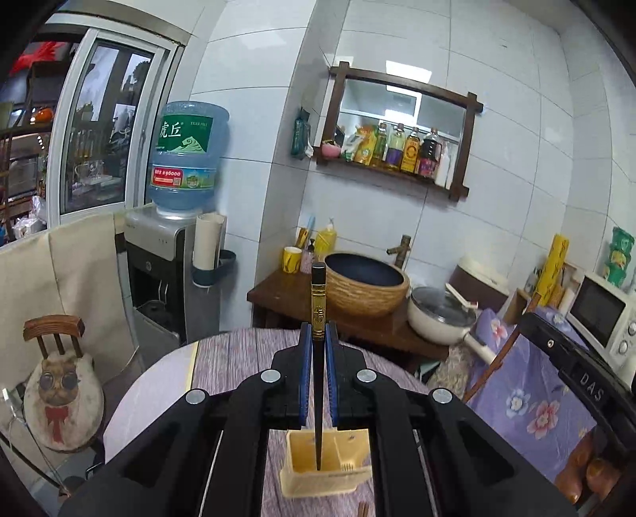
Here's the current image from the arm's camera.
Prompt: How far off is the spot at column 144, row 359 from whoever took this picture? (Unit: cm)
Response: about 91.6 cm

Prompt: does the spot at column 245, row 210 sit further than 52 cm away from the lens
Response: yes

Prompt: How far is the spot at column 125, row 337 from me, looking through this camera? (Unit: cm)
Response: about 81.5 cm

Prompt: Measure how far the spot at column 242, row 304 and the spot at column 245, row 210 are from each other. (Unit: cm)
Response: about 40.0 cm

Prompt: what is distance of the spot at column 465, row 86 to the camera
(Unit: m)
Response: about 0.805 m

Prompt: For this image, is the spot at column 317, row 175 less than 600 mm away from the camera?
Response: no

